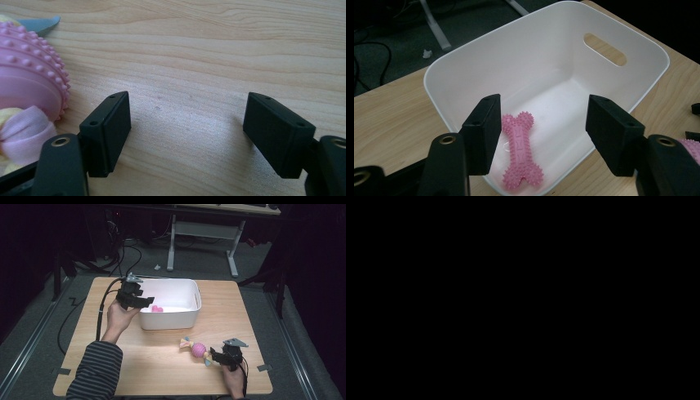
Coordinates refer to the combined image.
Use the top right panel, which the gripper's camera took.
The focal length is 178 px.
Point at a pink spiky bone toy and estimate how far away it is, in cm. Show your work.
Location: (519, 150)
Endpoints: (513, 116), (523, 181)
Apparent size = √((523 - 513)² + (181 - 116)²) = 66 px
Real size ≈ 10.1 cm
Depth = focal length × real size / apparent size = 178 × 10.1 / 66 = 27.2 cm
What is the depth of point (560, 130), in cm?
31.3
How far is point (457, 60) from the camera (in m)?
0.225
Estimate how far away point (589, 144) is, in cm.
29.3
